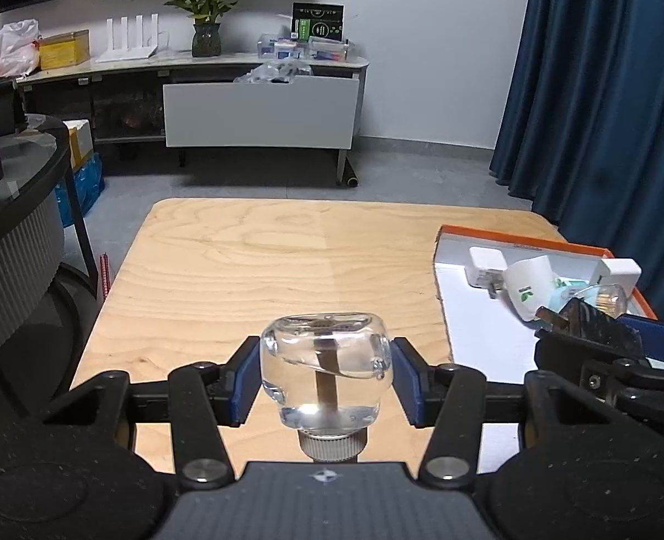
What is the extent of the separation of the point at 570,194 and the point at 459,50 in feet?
2.595

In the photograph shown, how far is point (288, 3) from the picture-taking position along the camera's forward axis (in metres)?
1.363

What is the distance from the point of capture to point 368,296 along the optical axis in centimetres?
39.8

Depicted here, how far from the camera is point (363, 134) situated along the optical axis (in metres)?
1.758

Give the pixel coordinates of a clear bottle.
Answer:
[327,370]

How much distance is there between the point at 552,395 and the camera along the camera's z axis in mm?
86

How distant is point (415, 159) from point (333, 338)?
176.9 centimetres

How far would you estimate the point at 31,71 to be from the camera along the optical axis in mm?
1086

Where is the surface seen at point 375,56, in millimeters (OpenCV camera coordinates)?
(184, -888, 1541)

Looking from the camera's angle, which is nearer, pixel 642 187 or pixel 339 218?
pixel 339 218

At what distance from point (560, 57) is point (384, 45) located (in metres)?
0.723

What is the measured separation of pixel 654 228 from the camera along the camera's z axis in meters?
0.917

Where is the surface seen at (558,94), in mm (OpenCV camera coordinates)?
(874, -669, 1299)

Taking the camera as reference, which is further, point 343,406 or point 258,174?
point 258,174

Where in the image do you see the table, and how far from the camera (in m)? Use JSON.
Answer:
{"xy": [230, 262], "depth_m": 0.421}

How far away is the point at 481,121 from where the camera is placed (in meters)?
1.751

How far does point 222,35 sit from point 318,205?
50.64 inches

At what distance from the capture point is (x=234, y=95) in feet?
3.698

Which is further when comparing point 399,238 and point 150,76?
point 150,76
